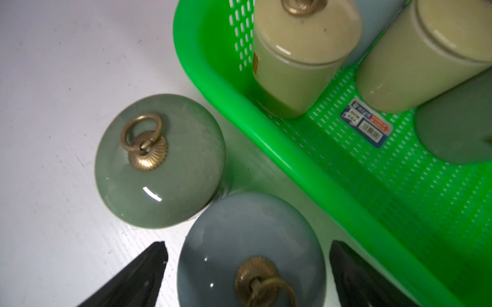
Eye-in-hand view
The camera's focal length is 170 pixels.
**Question:** Checking: how far is the bright green basket at column 410, row 204 from my camera right now?
a) 3 inches
b) 5 inches
c) 11 inches
d) 7 inches
**Answer:** d) 7 inches

**Question:** Am I right that the sticker at column 364, row 119 is wider than 3 inches?
a) No
b) Yes
**Answer:** a) No

